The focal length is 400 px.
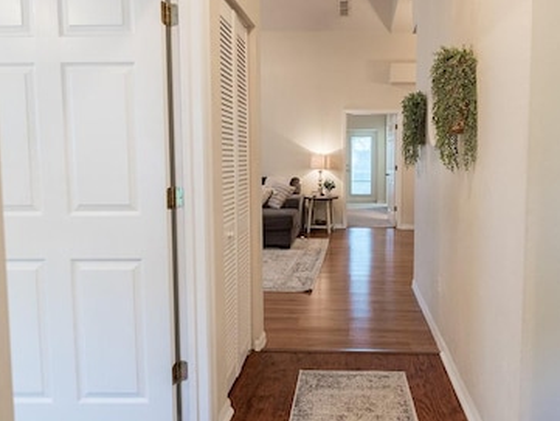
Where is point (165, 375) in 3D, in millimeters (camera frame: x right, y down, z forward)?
(-462, 691, 1863)

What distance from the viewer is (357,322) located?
10.2ft

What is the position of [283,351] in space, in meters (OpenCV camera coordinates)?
(0.05, 0.91, 2.71)

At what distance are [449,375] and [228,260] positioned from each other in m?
1.42

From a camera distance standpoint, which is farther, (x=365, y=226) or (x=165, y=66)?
(x=365, y=226)

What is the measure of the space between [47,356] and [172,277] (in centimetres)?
62

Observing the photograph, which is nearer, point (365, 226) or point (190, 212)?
point (190, 212)

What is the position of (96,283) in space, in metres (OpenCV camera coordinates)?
(-0.74, 0.30, 1.87)

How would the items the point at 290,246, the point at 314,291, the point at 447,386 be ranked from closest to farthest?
the point at 447,386 < the point at 314,291 < the point at 290,246

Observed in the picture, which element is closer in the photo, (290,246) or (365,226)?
(290,246)

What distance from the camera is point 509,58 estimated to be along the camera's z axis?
1.34 meters

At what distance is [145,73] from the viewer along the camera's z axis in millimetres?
1716

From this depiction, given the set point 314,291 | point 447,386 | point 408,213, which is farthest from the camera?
point 408,213

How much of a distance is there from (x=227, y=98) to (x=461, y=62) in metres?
1.17

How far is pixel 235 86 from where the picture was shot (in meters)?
2.19

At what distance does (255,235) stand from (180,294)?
0.88 meters

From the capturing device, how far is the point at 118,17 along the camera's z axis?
1.71 m

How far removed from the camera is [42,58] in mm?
1779

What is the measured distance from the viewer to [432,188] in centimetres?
281

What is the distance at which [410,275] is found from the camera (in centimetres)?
426

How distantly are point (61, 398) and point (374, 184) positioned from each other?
10364mm

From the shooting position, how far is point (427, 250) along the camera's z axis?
306 centimetres

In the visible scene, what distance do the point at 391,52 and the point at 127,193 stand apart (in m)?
6.23
